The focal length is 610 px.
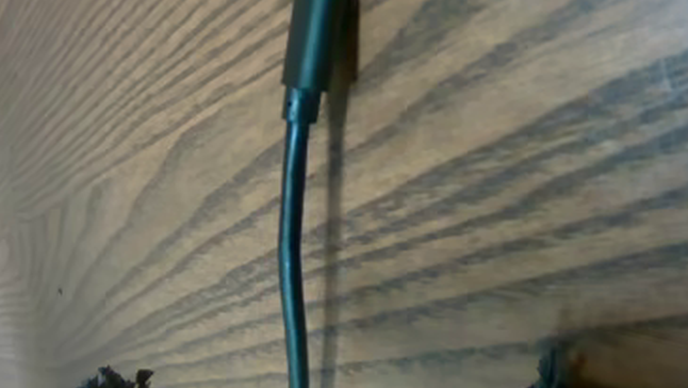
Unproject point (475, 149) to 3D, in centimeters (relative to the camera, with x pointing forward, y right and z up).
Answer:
(9.9, 2.1, 0.7)

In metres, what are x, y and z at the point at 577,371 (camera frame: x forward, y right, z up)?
(0.094, 0.036, -0.027)

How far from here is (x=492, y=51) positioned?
92 mm

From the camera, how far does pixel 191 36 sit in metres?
0.156

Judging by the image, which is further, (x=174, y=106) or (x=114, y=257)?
(x=114, y=257)

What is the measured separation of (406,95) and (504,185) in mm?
24

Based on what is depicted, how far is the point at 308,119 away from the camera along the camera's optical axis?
11.3 centimetres

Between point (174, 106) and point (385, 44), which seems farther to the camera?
point (174, 106)

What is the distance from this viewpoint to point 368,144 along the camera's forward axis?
11.7 cm

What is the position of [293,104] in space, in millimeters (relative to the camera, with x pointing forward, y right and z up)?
(112, -9, 16)

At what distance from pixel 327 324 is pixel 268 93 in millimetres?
54

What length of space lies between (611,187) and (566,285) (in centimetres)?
1.7

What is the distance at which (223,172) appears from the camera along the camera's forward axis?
0.159 metres

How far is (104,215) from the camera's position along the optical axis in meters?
0.233

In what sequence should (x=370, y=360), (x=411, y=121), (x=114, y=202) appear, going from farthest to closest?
1. (x=114, y=202)
2. (x=370, y=360)
3. (x=411, y=121)

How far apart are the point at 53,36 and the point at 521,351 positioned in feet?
0.689

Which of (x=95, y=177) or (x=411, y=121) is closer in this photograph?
(x=411, y=121)

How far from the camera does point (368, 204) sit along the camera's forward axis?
4.75 inches

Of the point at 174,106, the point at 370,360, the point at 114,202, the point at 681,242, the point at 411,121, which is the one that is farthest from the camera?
the point at 114,202

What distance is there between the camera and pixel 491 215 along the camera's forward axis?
0.100 m

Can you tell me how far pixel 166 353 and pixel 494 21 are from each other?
17.3 cm

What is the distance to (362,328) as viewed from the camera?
0.431 ft

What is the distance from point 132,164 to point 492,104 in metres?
0.142
